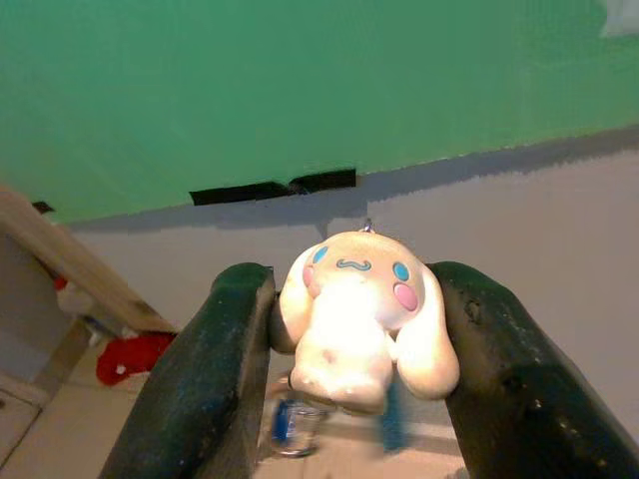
- From the camera, how far is the spot at <304, 434>?
- About 84cm.
- For this photo, is the spot at <557, 131> or the spot at <533, 356> closer to the camera?
- The spot at <533, 356>.
- How far off is the spot at <304, 434> from the spot at <557, 131>?
- About 78cm.
- please estimate depth for the spot at <90, 73>
- About 31cm.
- Can you tell how far the spot at <517, 108> is from the camera?
- About 24cm.
- What depth would a depth sensor at the camera report for the spot at <572, 196>?
- About 28cm.
